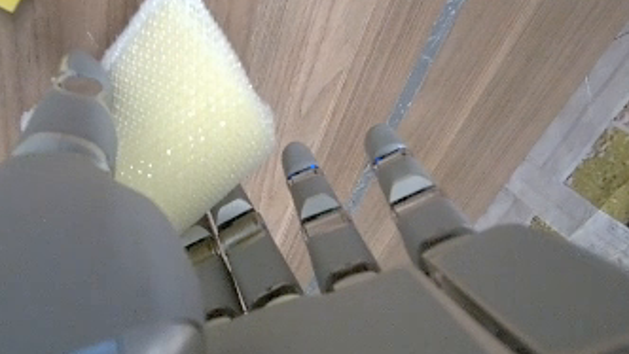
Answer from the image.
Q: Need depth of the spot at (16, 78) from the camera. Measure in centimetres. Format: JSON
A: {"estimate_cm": 18}
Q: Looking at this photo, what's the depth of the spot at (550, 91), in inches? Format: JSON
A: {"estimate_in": 20}
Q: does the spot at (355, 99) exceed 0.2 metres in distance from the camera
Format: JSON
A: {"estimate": true}
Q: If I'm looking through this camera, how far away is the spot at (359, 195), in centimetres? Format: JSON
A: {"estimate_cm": 43}
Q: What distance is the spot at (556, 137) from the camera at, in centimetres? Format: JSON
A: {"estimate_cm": 56}
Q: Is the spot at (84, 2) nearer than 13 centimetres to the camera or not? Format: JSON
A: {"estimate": false}
